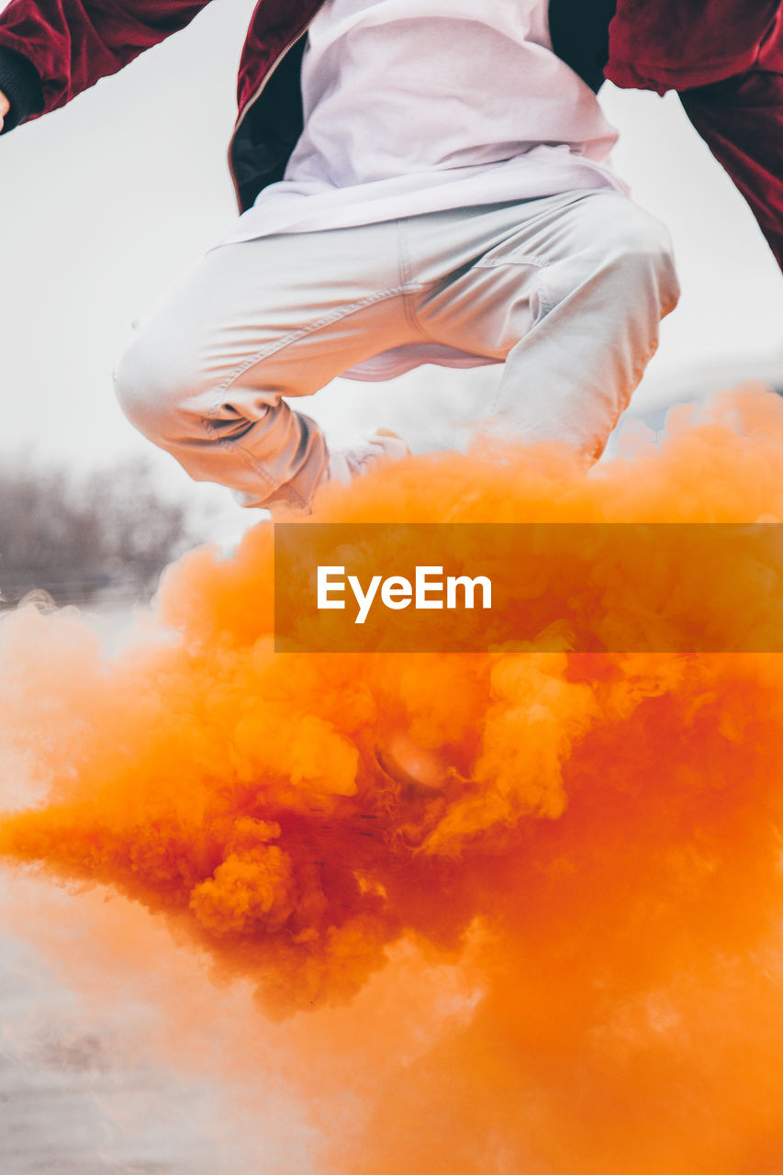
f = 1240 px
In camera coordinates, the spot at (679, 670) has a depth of 4.3 feet.
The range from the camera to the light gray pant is 4.8 feet.
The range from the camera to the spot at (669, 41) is 4.5 feet.
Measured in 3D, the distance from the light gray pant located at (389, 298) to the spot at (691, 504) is 1.4 feet.
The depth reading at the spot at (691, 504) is 4.5 feet.
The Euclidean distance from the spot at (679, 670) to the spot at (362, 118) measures 2.5 feet.
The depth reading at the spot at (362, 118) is 5.0 feet.
